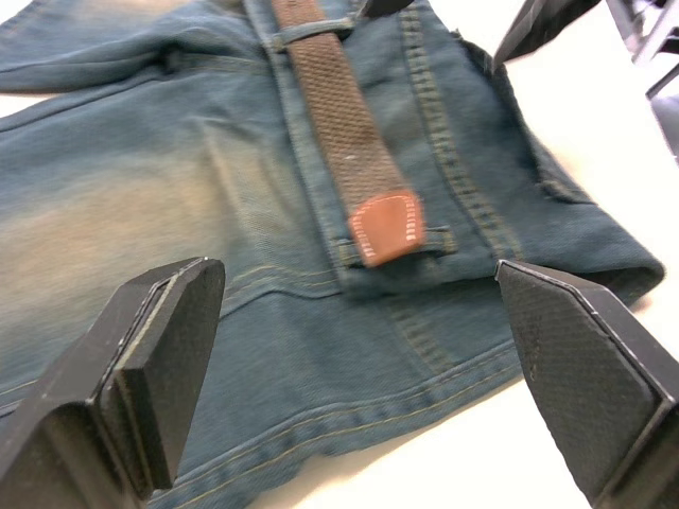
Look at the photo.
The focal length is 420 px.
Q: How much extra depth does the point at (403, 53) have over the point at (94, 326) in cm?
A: By about 19.6 cm.
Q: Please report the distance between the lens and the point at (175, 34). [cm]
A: It's 27.3 cm away.
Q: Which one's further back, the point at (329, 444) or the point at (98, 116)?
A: The point at (98, 116) is the more distant one.
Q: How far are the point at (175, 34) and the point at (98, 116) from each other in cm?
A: Somewhere around 7.4 cm.
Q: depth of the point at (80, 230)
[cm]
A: Looks like 24.2 cm.
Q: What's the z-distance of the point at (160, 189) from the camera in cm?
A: About 25.0 cm from the camera.
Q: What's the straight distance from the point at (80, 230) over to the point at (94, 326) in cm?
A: About 21.1 cm apart.
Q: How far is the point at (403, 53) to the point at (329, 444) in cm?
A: The distance is about 23.0 cm.
